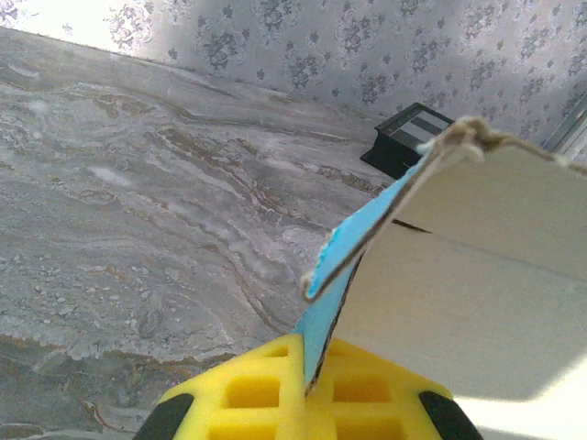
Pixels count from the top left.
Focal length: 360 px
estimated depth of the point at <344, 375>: 7.0 cm.
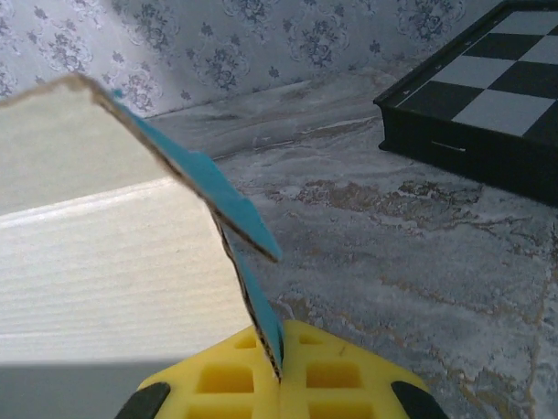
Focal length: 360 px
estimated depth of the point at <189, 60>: 41.6 cm.
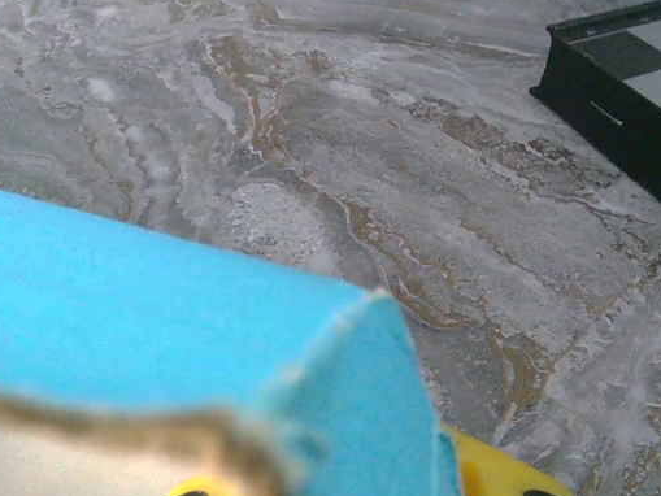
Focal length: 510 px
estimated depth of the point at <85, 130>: 29.5 cm.
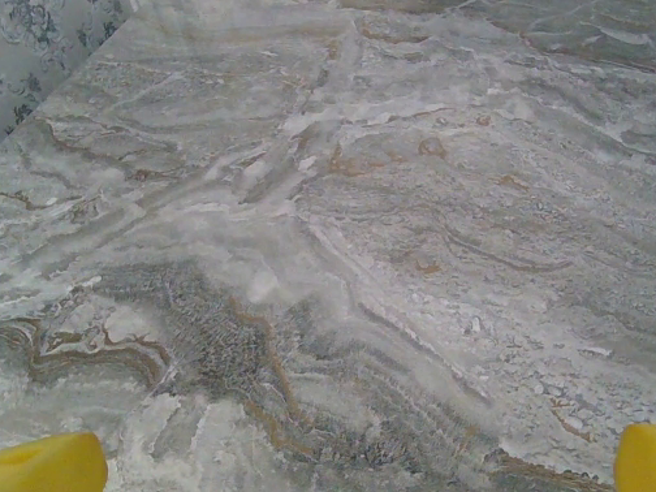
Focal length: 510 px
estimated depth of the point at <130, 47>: 35.3 cm.
